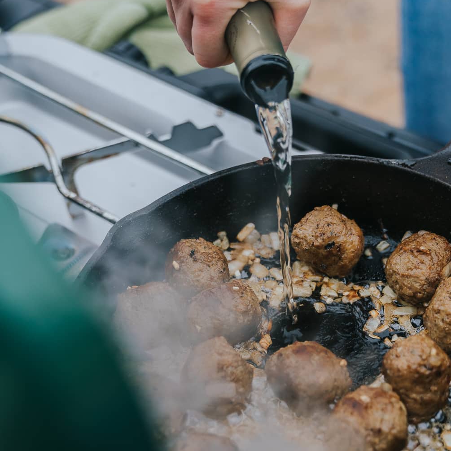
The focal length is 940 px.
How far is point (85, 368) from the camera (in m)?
0.274
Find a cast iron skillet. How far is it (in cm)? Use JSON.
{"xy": [373, 211], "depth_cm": 60.9}
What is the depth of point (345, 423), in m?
0.467
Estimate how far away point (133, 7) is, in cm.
79.5
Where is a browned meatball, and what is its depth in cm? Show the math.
Location: (419, 374)
Edge pixels: (407, 336), (431, 416)
Apparent size = √((431 − 407)² + (416 − 336)²) = 84 px
Real size ≈ 4.3 cm
Distance = focal length × real size / apparent size = 940 × 4.3 / 84 = 48.1 cm
